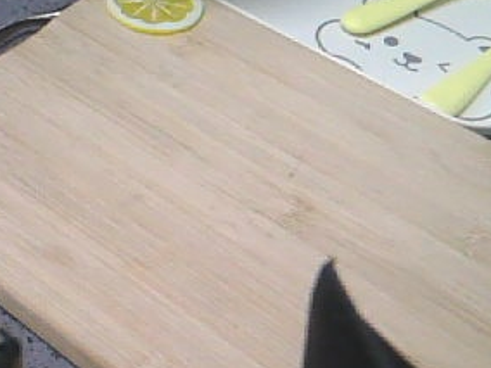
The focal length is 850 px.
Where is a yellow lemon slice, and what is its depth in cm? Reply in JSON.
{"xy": [151, 2], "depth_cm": 50.1}
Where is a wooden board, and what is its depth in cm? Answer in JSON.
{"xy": [147, 192], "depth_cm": 39.7}
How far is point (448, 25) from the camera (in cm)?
54.8
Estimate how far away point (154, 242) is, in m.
0.376
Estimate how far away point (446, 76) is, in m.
0.507
